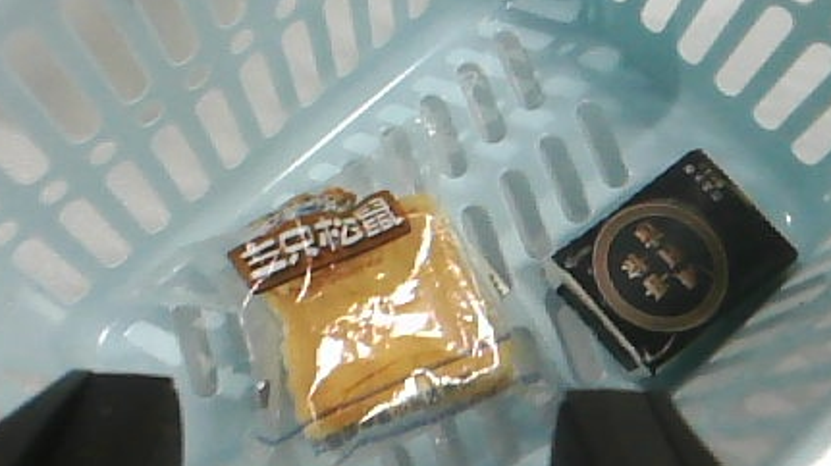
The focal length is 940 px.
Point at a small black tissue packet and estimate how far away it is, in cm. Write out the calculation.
Position in the image: (689, 251)
Opposite edges: (590, 326), (752, 205)
Size in the image = √((752 - 590)² + (326 - 205)²) = 202 px
Actual size ≈ 7.4 cm
Distance from the camera = focal length × actual size / size in the image = 940 × 7.4 / 202 = 34.4 cm
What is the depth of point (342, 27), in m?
0.35
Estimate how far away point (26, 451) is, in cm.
9.2
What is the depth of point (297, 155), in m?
0.38
